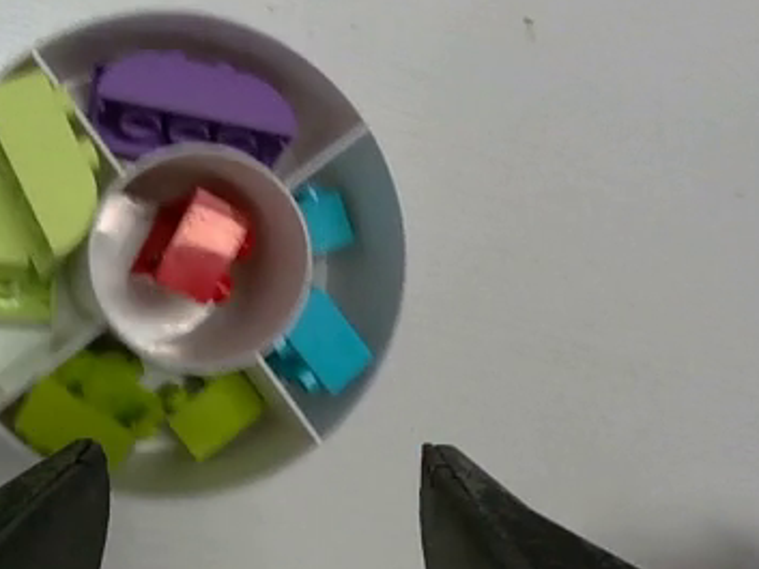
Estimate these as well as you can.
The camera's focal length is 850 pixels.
To wedge a folded napkin into the gap between the lime-green lego at (56, 417) and the red lego at (201, 235), which side of the lime-green lego at (56, 417) should it go against, from the camera's view: left or right? -> right
In the camera view, which side of the lime-green lego at (56, 417), right or left, faces away from the gripper? -> left
If air were blown at the purple lego at (151, 99) from the outside inward toward the photo's middle, which way would the purple lego at (151, 99) be pushed, left or right? -> right
In a top-to-bottom list of what's in the photo, would the purple lego at (151, 99) be placed after the lime-green lego at (56, 417)? -> no
If someone viewed this photo upside down, would the purple lego at (151, 99) look lower than the red lego at (201, 235) to them? -> yes
